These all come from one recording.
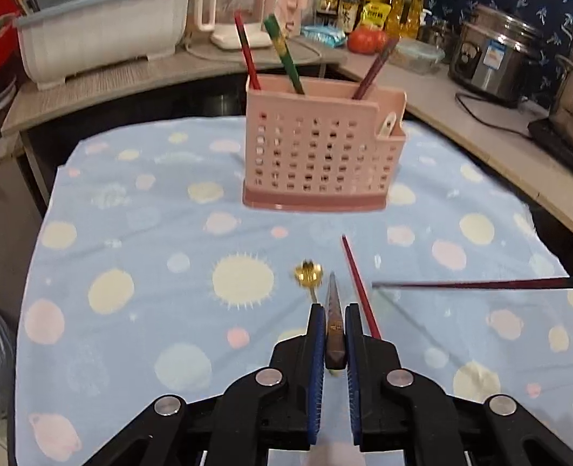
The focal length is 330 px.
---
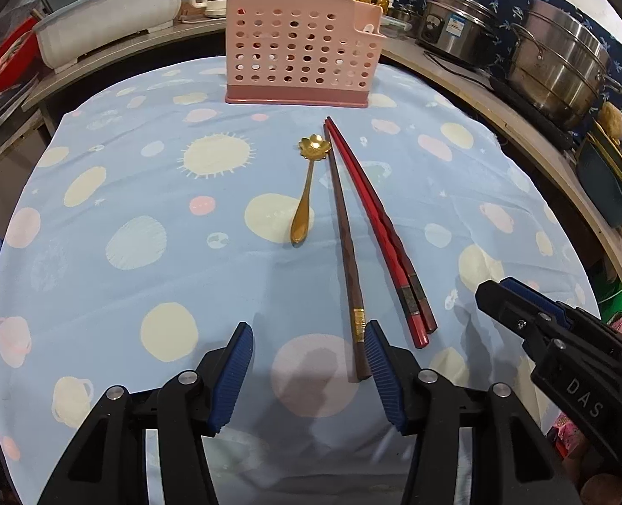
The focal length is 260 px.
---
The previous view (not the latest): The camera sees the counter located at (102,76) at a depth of 565 mm.
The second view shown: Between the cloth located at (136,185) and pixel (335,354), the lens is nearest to pixel (335,354).
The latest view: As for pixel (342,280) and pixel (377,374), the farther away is pixel (342,280).
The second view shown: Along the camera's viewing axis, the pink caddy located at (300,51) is 228 mm out.
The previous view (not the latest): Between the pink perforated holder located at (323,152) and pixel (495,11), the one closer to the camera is the pink perforated holder located at (323,152).
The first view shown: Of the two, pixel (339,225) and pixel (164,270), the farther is pixel (339,225).
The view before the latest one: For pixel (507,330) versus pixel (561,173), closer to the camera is pixel (507,330).
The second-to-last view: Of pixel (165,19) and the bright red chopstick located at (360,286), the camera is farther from pixel (165,19).
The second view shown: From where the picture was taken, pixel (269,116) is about 256 mm away.
